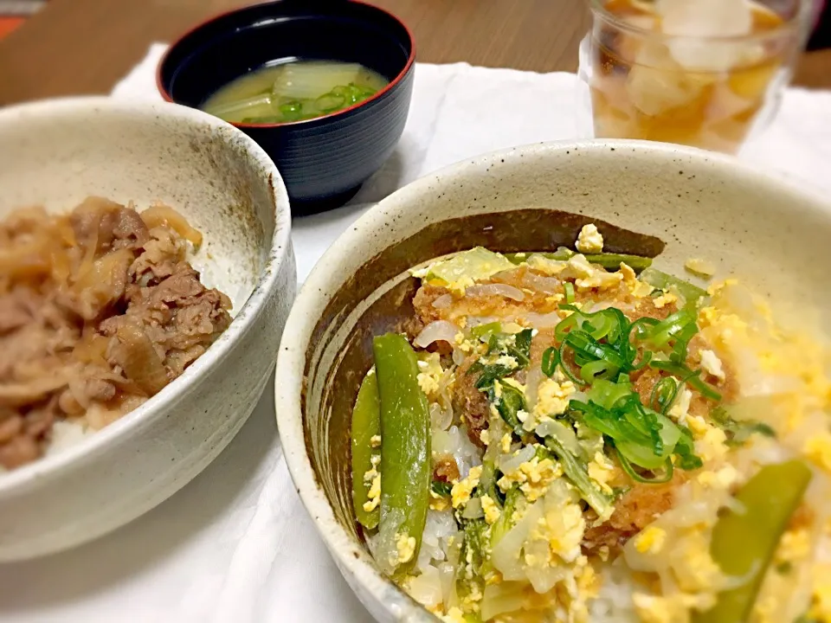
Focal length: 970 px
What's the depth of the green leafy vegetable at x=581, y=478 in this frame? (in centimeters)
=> 24.4 centimeters
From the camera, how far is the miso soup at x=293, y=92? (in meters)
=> 0.412 meters
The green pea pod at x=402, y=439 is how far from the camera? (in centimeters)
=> 26.9 centimeters
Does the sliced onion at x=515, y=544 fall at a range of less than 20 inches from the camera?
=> yes
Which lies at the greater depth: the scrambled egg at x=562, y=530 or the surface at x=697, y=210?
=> the surface at x=697, y=210
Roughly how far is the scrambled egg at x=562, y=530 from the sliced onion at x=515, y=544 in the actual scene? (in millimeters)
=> 12 millimeters
